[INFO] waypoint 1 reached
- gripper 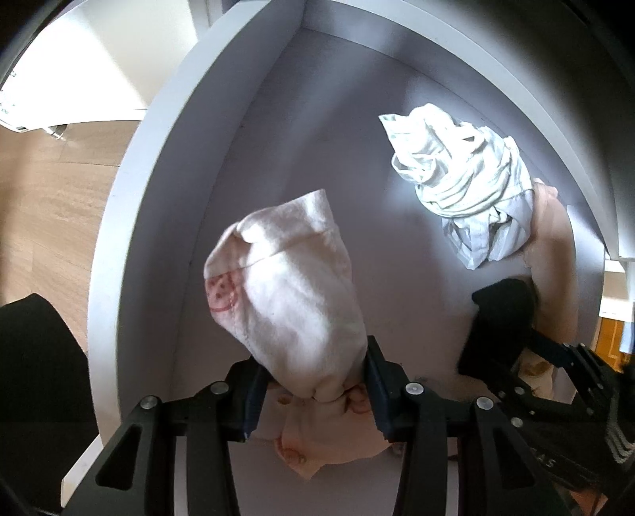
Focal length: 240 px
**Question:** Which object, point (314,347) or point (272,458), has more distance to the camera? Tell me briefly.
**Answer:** The more distant is point (272,458).

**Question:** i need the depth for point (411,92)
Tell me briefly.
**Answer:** Roughly 6.8 inches from the viewpoint.

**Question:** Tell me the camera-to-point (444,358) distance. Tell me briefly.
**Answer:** 7.3 inches, roughly.

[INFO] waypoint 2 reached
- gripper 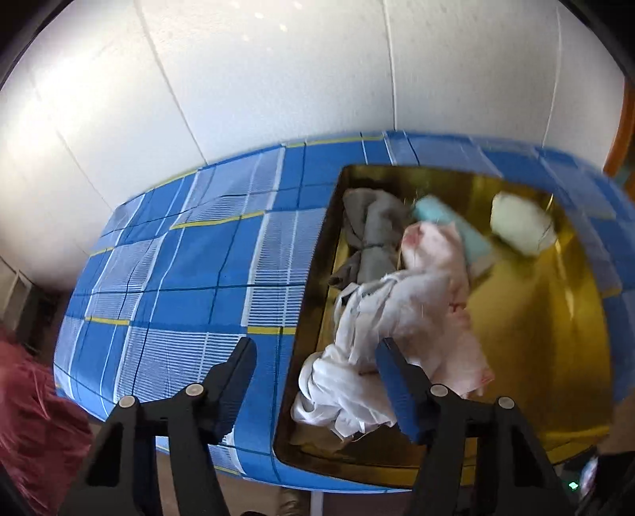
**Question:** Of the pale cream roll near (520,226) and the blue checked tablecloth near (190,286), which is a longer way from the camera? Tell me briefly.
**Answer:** The blue checked tablecloth is more distant.

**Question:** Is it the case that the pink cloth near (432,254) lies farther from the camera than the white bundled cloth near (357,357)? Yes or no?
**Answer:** Yes.

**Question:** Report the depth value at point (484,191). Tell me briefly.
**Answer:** Around 8.7 inches.

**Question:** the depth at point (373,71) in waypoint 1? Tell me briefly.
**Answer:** About 6.5 inches from the camera.

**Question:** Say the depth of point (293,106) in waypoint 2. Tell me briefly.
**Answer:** 14.4 inches or so.

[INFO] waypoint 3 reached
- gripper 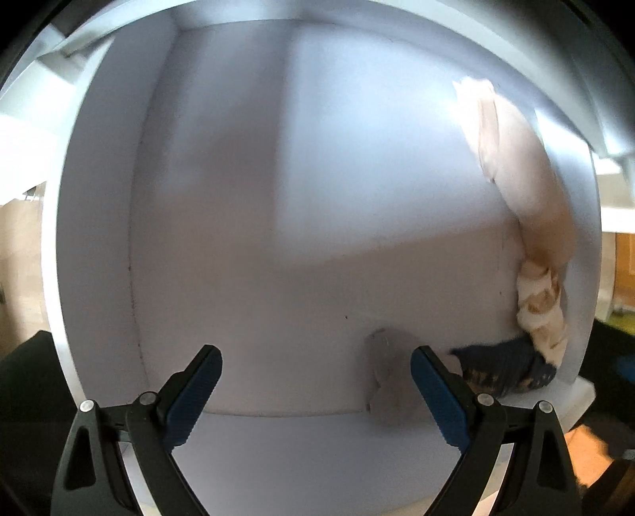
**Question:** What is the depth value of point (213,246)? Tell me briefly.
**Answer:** About 6.0 inches.

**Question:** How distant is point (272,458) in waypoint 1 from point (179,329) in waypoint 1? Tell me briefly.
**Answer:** 5.0 inches or so.

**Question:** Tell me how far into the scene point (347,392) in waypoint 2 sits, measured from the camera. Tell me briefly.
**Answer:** Approximately 4.5 inches.

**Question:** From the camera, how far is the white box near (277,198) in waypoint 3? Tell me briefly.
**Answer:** 6.1 inches.

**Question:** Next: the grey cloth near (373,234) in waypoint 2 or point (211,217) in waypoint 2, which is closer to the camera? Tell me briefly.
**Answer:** The closer one is the grey cloth near (373,234) in waypoint 2.

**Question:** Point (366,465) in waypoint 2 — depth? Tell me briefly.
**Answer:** 5.5 inches or so.

